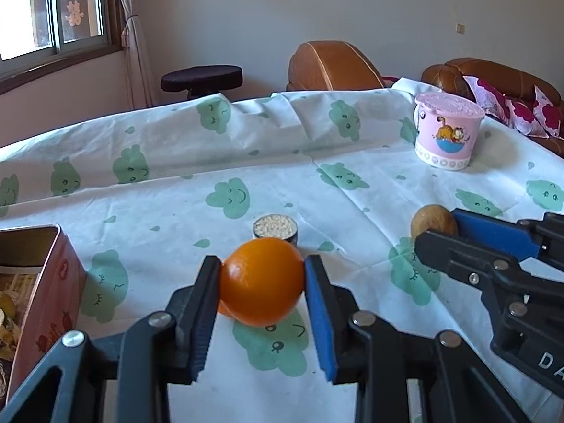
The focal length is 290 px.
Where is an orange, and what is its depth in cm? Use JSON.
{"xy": [261, 282], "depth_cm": 10.7}
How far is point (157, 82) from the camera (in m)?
2.283
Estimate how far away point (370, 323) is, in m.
0.074
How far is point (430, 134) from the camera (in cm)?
33.2
